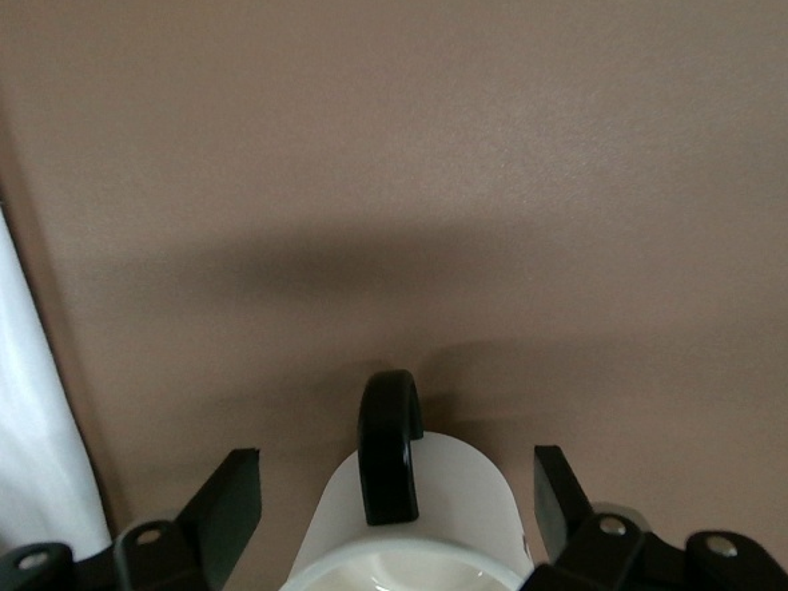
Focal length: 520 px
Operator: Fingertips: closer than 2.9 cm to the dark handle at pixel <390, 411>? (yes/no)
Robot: yes
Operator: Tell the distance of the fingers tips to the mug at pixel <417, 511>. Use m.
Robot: 0.016 m
